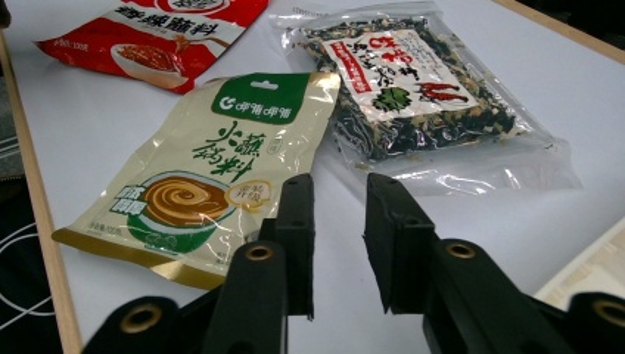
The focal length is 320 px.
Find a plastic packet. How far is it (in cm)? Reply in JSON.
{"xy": [155, 42], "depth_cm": 29.6}
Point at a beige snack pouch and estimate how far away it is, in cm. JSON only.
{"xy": [184, 202], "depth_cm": 19.1}
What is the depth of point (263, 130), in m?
0.24
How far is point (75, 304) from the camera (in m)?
0.18
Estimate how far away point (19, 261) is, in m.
0.26
